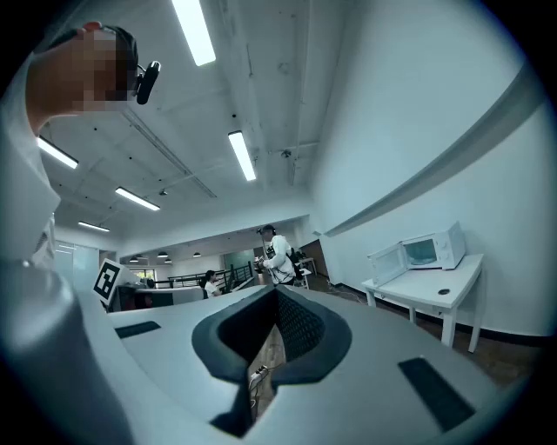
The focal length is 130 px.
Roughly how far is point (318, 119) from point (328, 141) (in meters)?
0.413

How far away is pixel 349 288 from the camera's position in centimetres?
269.7

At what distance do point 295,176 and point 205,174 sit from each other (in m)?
2.361

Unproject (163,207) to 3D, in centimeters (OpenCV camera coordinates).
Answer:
(-407.5, -54.1, 371.4)

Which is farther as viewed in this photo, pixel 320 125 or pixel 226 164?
pixel 226 164

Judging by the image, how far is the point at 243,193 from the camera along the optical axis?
397.0cm

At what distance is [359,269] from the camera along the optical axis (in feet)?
7.457

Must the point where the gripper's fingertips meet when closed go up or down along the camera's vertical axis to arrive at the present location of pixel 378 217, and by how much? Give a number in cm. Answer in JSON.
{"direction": "up", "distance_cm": 12.0}

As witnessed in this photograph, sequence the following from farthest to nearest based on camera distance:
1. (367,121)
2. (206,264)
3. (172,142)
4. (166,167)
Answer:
(206,264), (166,167), (172,142), (367,121)

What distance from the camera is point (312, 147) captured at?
249.8 cm

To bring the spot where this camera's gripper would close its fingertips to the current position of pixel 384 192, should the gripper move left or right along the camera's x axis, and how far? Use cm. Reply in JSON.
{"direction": "right", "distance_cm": 113.3}

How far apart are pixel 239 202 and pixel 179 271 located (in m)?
4.202

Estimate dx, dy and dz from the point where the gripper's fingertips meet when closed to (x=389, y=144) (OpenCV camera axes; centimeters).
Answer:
(104.6, -78.9, 80.1)

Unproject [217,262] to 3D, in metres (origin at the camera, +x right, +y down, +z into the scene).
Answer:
(-2.461, 1.570, 4.813)

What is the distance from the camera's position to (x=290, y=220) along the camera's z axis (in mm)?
4002

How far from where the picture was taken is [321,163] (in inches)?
99.55

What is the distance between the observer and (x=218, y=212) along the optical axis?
3.841m

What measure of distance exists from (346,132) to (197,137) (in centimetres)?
249.2

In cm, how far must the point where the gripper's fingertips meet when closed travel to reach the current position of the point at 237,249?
520.6

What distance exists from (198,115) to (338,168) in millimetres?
2446

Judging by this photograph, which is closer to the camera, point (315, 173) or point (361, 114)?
point (361, 114)

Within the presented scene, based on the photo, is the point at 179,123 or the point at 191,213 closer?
the point at 179,123

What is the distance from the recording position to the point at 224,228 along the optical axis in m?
3.735

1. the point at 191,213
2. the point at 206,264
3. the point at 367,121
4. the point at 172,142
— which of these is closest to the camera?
the point at 367,121

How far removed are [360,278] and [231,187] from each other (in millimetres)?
4059

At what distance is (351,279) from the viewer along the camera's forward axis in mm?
2654

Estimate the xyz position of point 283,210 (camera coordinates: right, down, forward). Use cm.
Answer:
(12.2, -34.9, 382.8)
